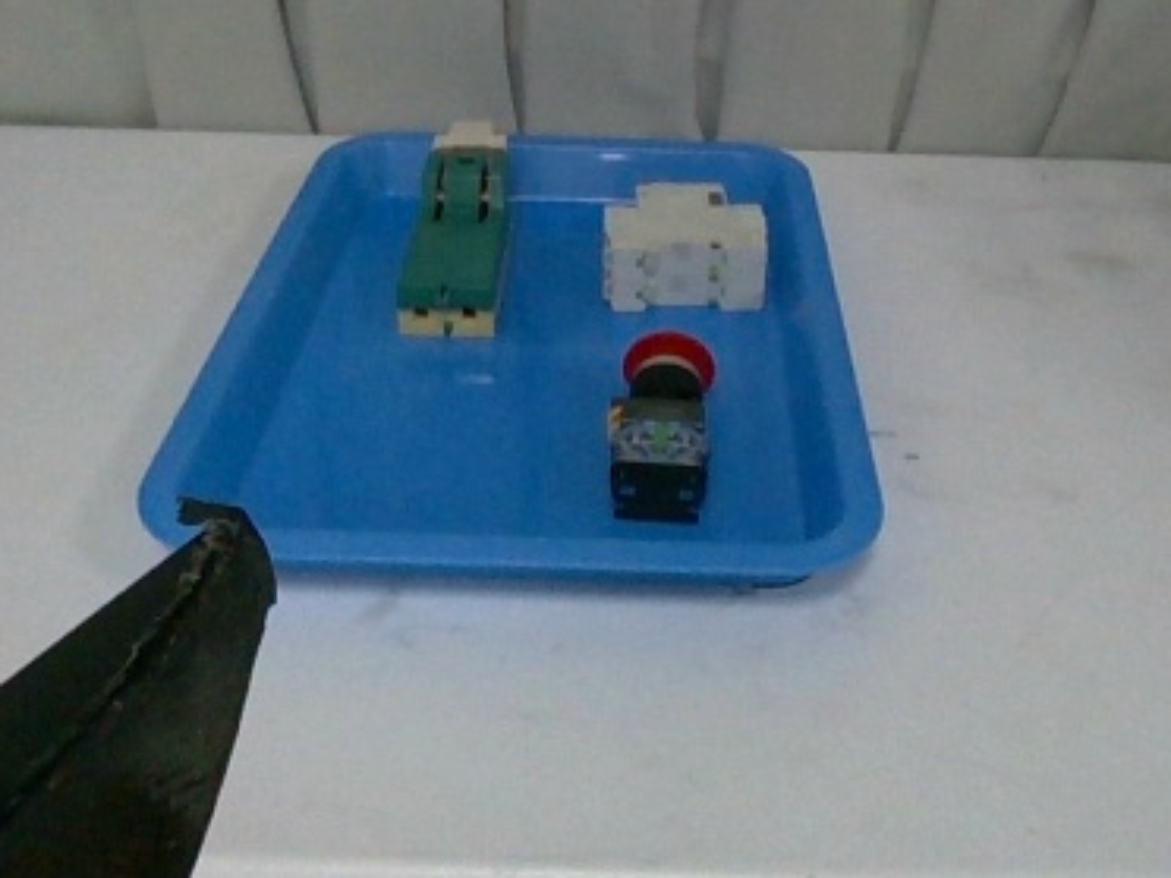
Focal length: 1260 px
width (the white blocky component) ... 2.9 in.
depth to the white blocky component ... 23.0 in.
depth reading for the flat blue plastic tray ... 21.0 in.
distance between the white blocky component at (681, 247) and the flat blue plastic tray at (313, 407) ... 7.1 in.
